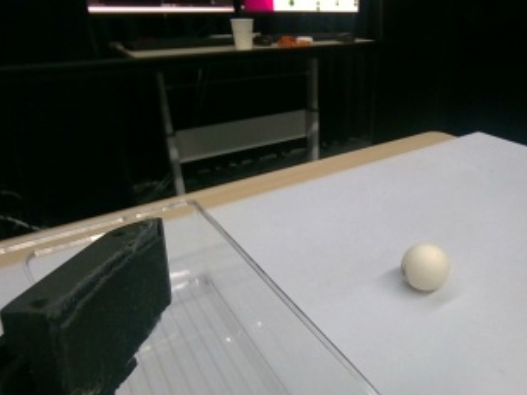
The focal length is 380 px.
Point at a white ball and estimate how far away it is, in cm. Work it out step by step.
Pixel: (425, 263)
Edge pixels: (401, 267), (450, 267)
Apparent size = 450 - 401 = 49 px
True size ≈ 3.9 cm
Distance = focal length × true size / apparent size = 380 × 3.9 / 49 = 30.2 cm
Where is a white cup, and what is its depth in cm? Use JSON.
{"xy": [242, 25], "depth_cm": 126.5}
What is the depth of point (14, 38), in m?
1.019
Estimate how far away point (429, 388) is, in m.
0.246
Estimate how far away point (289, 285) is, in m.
0.334
